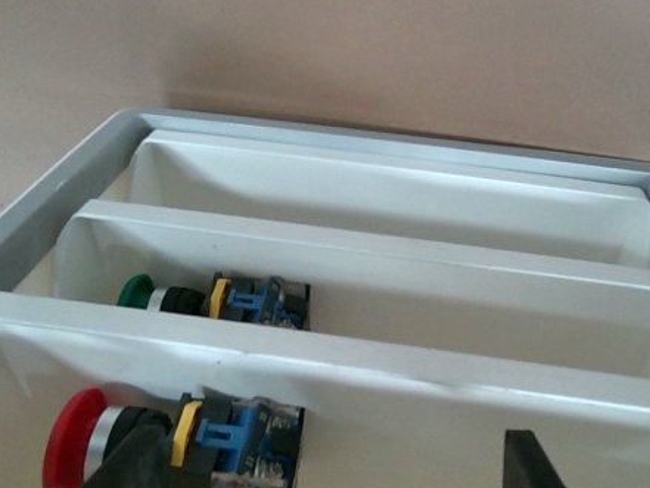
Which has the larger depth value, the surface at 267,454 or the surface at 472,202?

That's the surface at 472,202.

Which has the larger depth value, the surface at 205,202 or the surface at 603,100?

That's the surface at 205,202.

